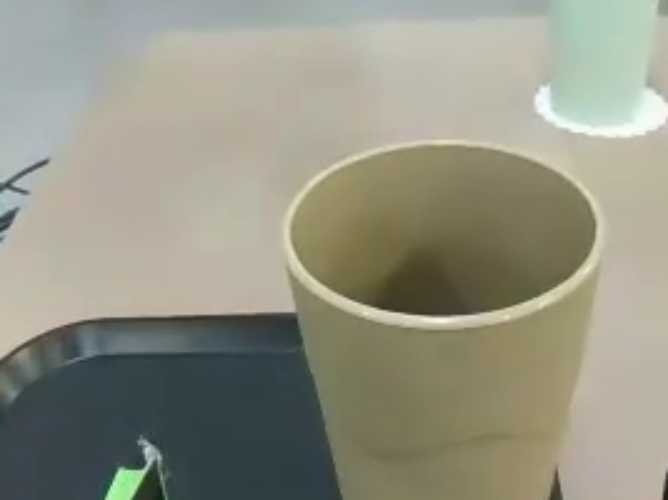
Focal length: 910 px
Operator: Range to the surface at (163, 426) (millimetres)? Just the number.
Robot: 401
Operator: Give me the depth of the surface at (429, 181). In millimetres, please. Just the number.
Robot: 274
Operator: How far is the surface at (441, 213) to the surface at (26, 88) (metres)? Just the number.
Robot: 2.811
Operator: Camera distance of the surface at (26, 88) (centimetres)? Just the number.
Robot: 283.7
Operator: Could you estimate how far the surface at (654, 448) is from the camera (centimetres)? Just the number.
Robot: 36.8
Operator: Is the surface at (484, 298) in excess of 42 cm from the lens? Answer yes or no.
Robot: No.
